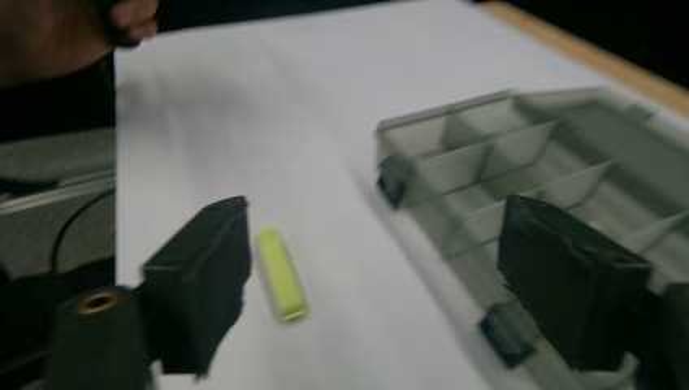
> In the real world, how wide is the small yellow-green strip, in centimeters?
1.5 centimeters
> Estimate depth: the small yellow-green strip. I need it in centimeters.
19.7 centimeters
